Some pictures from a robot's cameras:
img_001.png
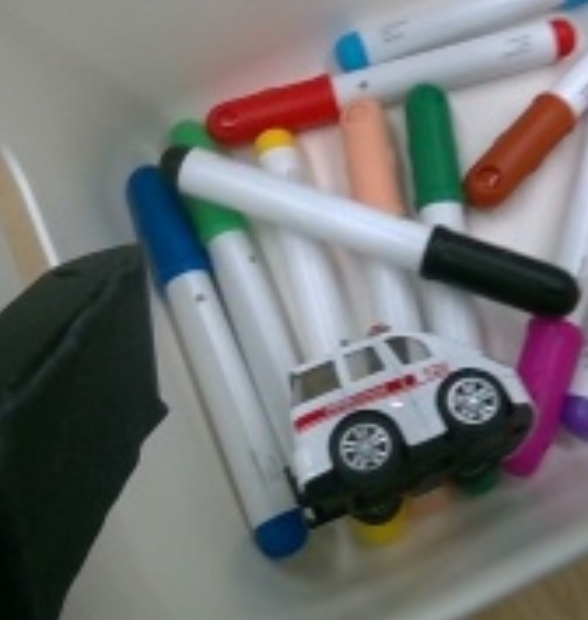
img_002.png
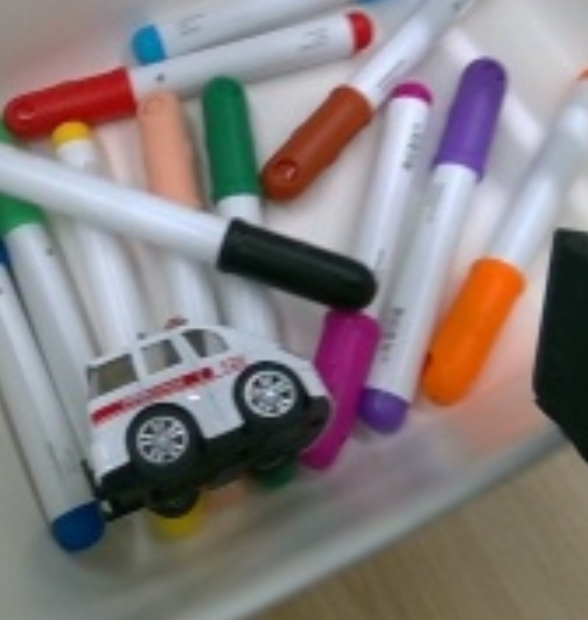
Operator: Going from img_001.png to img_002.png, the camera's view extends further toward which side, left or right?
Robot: Right
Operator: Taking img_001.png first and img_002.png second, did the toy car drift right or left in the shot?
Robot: Left
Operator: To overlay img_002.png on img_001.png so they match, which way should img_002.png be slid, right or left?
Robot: Right
